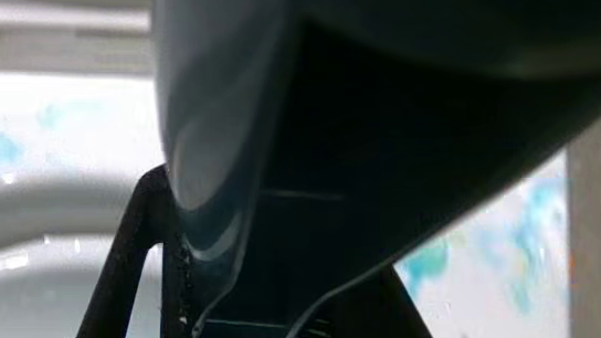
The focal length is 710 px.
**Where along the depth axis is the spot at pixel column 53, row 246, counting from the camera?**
320 mm

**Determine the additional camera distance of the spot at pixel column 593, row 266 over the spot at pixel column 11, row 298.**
430 mm

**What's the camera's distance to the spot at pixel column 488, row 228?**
306 mm

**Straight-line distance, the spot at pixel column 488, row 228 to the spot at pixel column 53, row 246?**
192 mm

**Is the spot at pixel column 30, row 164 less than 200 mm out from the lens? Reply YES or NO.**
NO

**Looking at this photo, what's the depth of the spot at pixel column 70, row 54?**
288 mm

